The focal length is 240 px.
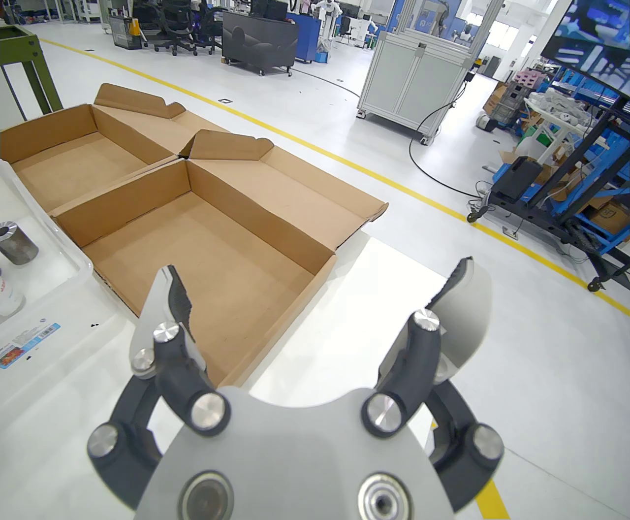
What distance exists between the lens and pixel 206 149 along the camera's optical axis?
0.440 metres

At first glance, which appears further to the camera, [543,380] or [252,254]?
[543,380]

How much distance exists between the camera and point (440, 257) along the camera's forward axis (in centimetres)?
141.1

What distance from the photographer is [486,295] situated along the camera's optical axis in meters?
0.084

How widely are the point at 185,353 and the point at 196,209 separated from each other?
1.335 feet

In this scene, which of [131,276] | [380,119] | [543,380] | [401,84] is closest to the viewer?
[131,276]

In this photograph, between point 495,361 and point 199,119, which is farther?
point 495,361

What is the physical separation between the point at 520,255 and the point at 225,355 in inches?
83.13

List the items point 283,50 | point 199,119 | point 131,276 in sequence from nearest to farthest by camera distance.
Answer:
point 131,276 → point 199,119 → point 283,50

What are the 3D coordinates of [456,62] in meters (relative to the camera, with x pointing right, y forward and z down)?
(1.421, 2.119, -1.804)

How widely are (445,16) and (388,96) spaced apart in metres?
0.894

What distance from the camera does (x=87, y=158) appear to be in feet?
1.536

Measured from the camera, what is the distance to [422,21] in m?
2.239

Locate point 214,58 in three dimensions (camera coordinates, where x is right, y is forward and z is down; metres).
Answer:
(-1.441, 3.414, -2.890)

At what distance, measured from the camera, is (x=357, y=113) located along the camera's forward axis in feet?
9.429

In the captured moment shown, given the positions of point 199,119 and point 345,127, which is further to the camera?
point 345,127

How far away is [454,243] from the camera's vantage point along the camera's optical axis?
152.7 centimetres

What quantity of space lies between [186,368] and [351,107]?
11.748ft

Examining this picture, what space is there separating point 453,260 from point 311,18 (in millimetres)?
4388

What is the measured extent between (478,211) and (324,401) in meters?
1.914

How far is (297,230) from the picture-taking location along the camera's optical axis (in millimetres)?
356

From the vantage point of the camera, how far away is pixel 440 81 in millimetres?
2259

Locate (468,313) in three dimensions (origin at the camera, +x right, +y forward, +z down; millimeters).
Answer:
(57, 83, 23)
